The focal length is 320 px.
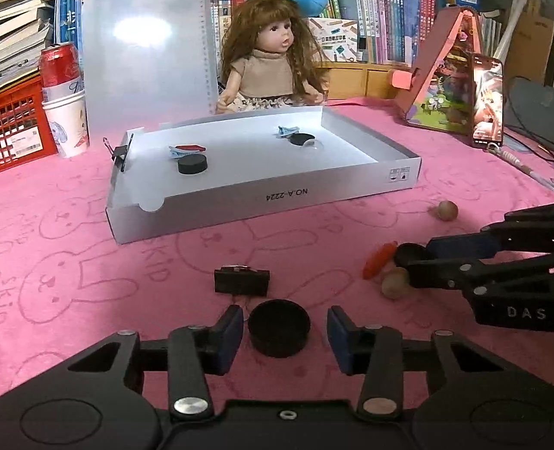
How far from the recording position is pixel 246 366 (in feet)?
0.519

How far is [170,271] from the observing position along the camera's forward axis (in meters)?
0.218

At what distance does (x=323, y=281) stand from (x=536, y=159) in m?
0.560

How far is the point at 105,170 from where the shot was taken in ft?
1.220

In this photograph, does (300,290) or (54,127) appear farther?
(54,127)

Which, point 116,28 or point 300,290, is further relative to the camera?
point 116,28

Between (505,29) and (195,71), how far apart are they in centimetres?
80.0

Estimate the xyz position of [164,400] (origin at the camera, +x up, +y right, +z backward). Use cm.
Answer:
(-8.8, -5.8, -13.8)

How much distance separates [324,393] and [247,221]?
15.9 centimetres

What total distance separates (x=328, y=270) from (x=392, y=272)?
0.046m

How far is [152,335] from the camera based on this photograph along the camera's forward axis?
0.172 metres

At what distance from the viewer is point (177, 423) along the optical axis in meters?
0.053

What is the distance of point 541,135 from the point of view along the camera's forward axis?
53.8cm

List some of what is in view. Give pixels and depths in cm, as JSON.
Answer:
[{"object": "pink cloth", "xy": [74, 265], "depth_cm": 22.0}, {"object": "black binder clip", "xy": [241, 281], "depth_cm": 19.9}]

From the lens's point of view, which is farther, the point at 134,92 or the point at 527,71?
the point at 527,71

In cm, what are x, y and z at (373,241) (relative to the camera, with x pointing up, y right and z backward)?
(-1.3, 7.7, -25.0)

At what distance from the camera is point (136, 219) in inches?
9.22

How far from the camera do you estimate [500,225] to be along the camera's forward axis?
0.618 feet
